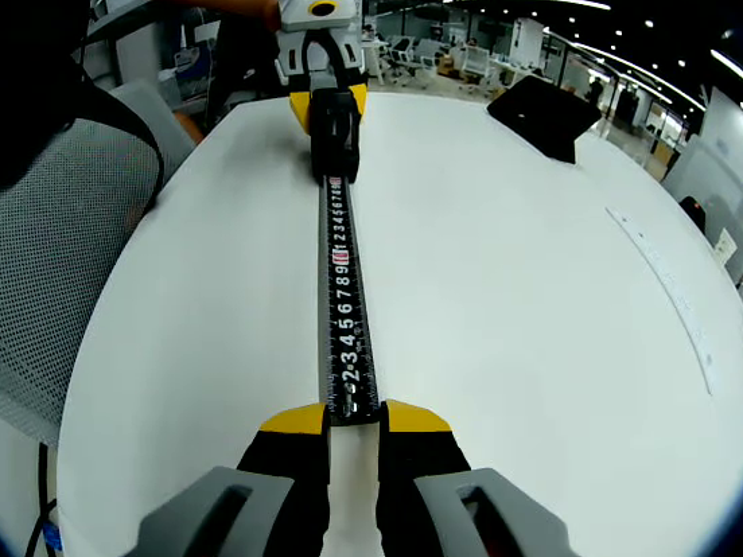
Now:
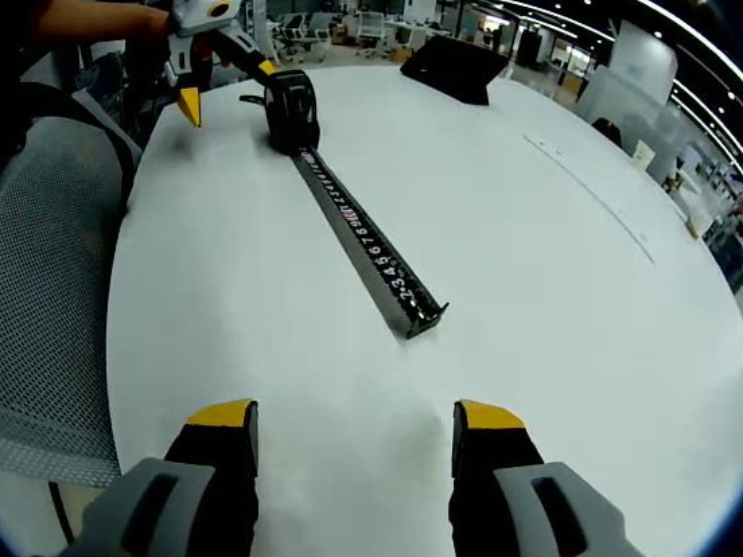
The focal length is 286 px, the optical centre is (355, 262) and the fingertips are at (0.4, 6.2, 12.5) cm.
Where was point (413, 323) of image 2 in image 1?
[336, 415]
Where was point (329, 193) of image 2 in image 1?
[331, 226]
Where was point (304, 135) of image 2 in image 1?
[338, 162]
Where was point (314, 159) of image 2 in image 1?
[340, 190]
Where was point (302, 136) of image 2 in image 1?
[333, 162]
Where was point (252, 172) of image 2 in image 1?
[280, 190]
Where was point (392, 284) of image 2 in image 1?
[340, 357]
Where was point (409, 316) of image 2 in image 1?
[335, 405]
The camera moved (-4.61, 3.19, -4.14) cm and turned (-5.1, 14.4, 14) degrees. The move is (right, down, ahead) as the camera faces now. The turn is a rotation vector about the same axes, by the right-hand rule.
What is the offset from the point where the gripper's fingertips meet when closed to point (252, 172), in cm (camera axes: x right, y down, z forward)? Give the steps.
Same point in image 1: (280, 190)
Lens distortion: small
Corrected for the turn = (280, 190) rotated by (5.1, -14.4, -14) degrees = (172, 185)
Parallax in x = 172 - 252 = -80 px
Pixels from centre = 172 - 355 = -183 px
Depth = (focal length * move right - pixels from centre * move ahead) / parallax = (286 * (-4.61) - (-183) * (-4.14)) / (-80) = (-1318.46 - 757.62) / (-80) = -2076.08 / (-80) = 26.0 cm
Right of the camera ≈ -10.2 cm
Down from the camera ≈ -8.9 cm
From the fingertips = (right, down, depth) - fingertips = (-10.2, -8.9, 26.0) - (0.4, 6.2, 12.5) = (-10.6, -15.1, 13.5) cm
Between the fingers? no
